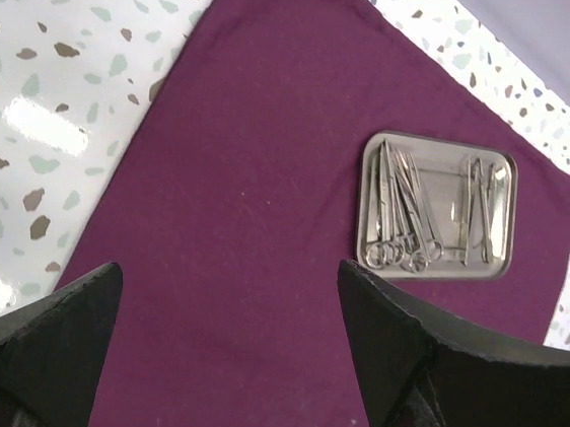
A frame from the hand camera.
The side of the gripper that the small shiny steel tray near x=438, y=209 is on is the right.
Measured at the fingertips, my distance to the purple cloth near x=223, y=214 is 8.8 inches.
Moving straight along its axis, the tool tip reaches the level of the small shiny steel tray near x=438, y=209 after 8.9 inches.
